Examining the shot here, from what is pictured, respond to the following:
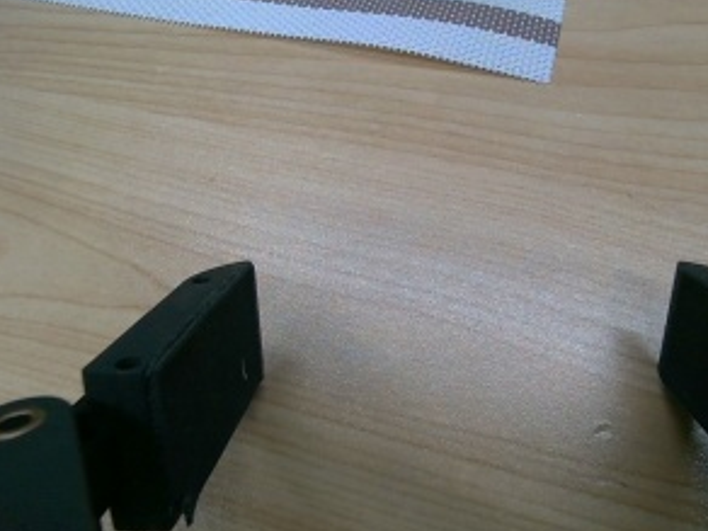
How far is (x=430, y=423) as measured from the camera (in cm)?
9.9

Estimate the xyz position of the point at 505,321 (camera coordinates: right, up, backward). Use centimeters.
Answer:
(3.1, -1.1, -10.6)

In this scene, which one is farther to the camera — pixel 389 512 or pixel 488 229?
pixel 488 229

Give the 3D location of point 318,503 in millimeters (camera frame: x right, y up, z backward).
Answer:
(-6, -42, -95)

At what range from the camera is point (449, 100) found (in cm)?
13.7

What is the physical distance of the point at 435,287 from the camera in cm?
11.2

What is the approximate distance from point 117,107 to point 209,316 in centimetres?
10.0

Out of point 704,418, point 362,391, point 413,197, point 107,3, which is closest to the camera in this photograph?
point 704,418

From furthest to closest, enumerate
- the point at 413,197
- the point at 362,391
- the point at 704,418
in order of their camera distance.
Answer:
1. the point at 413,197
2. the point at 362,391
3. the point at 704,418

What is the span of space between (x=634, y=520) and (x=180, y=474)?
74mm

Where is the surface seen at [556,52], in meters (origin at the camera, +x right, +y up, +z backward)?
(0.057, 0.060, -0.142)

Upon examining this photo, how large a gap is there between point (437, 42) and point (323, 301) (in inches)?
3.33

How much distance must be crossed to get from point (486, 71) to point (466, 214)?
0.048m

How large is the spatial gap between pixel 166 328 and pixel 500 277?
6.9cm

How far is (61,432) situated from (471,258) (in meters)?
0.081

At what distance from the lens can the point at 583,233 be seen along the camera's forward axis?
0.373ft

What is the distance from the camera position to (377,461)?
0.097m

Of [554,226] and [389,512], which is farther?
[554,226]

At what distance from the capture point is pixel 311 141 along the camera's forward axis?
0.444ft

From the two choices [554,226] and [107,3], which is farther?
[107,3]

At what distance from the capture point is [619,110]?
0.424 feet

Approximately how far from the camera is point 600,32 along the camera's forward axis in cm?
14.3

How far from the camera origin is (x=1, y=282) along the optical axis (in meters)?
0.126
